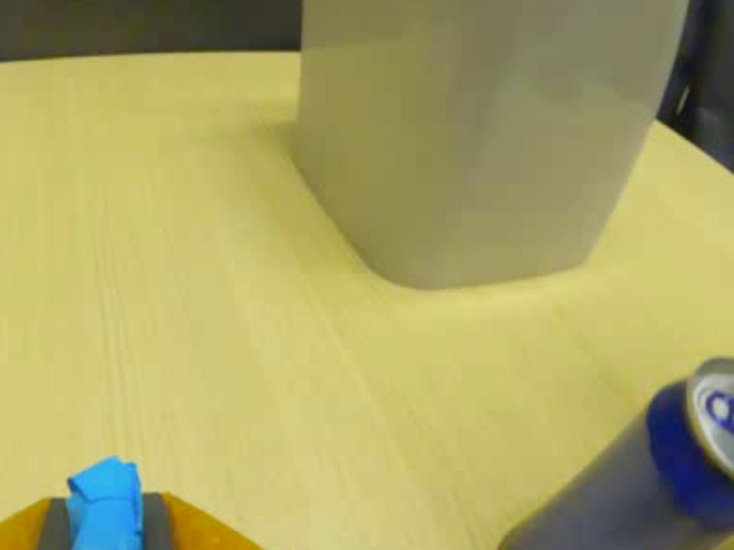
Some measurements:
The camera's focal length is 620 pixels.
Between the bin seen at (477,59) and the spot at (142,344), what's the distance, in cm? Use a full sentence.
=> The direct distance between the bin seen at (477,59) and the spot at (142,344) works out to 22.1 cm.
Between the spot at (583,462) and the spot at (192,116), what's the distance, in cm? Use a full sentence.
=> The direct distance between the spot at (583,462) and the spot at (192,116) works out to 43.7 cm.
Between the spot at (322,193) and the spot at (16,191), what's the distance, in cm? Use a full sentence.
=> The direct distance between the spot at (322,193) and the spot at (16,191) works out to 21.1 cm.
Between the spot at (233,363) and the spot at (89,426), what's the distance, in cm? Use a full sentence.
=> The direct distance between the spot at (233,363) and the spot at (89,426) works out to 7.7 cm.
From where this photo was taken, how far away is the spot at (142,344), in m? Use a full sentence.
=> Looking through the camera, the spot at (142,344) is about 0.273 m away.
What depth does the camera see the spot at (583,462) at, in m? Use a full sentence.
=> The camera sees the spot at (583,462) at a depth of 0.281 m.
